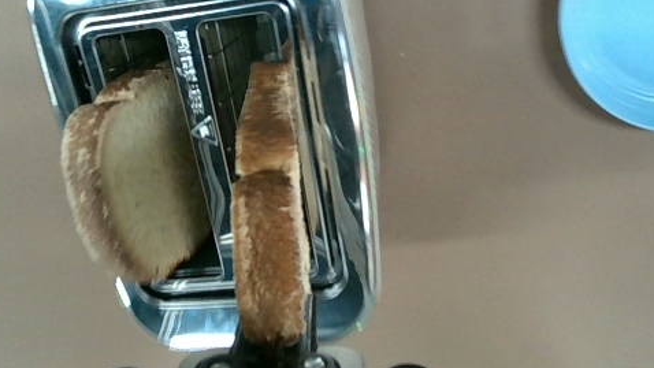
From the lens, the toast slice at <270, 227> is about 14.1cm away.
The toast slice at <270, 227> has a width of 2.0cm.
